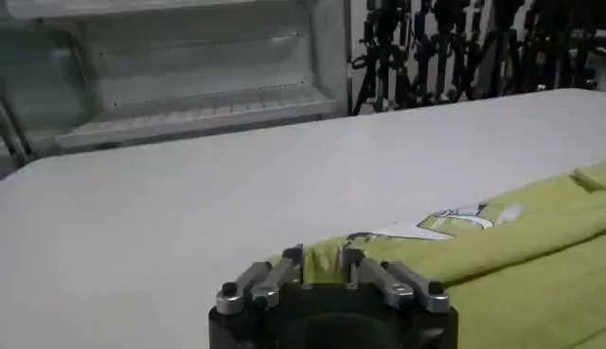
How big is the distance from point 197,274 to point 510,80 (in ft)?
5.00

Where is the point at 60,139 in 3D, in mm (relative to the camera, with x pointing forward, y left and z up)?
(956, 753, 118)

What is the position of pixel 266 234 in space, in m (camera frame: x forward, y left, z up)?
(0.312, 0.037, -0.056)

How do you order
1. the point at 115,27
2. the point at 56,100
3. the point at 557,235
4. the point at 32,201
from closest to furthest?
1. the point at 557,235
2. the point at 32,201
3. the point at 56,100
4. the point at 115,27

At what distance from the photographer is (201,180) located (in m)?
0.44

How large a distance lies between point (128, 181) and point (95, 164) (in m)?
0.13

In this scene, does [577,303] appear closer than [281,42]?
Yes

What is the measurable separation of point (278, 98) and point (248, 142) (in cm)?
67.5

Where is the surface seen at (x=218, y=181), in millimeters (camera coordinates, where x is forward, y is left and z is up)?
(432, 118, -5)

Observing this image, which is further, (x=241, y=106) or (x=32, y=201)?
(x=241, y=106)

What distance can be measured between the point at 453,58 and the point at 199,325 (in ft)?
4.99

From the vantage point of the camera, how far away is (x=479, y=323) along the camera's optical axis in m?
0.19

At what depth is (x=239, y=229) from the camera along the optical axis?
0.33 metres

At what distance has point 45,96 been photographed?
38.40 inches

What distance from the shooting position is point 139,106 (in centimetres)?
124.6

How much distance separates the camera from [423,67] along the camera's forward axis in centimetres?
122.0

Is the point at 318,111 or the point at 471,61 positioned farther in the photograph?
the point at 471,61

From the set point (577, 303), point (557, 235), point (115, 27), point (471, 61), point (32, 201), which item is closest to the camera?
point (577, 303)

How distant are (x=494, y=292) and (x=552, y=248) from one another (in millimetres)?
81

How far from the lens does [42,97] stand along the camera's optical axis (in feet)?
3.14

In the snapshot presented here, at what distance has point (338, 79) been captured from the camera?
1.02 metres

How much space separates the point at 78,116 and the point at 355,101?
3.717 feet

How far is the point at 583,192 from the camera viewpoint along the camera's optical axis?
13.04 inches
